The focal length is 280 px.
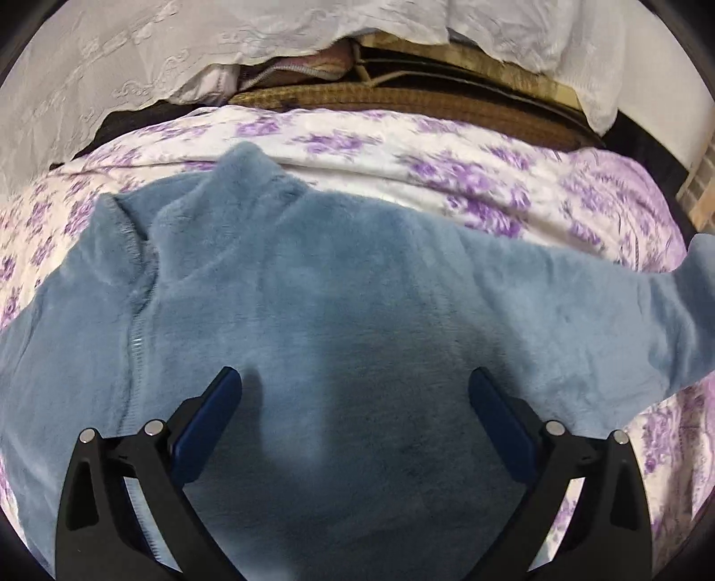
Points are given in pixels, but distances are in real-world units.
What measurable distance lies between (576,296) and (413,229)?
0.381ft

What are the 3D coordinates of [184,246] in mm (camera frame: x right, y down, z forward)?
(-97, -27, 135)

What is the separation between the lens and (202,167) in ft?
0.602

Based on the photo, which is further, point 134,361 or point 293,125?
point 293,125

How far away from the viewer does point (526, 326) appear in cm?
12.3

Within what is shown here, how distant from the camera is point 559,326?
12.4 cm

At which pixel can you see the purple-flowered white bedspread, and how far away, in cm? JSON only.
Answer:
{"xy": [402, 148], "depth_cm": 18.2}

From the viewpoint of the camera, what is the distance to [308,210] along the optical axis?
5.85 inches

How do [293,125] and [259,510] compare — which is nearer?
[259,510]

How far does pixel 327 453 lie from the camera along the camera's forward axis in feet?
0.294

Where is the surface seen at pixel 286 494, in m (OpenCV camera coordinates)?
(-0.025, 0.074, 0.080)

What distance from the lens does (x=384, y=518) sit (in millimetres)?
76

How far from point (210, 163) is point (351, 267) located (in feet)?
0.512

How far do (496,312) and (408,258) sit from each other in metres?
0.054

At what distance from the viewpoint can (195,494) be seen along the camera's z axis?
76 millimetres

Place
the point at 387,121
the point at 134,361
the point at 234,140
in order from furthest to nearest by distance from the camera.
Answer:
the point at 387,121 → the point at 234,140 → the point at 134,361

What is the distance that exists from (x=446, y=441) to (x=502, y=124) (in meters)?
0.473

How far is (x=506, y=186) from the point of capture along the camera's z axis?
0.160 metres
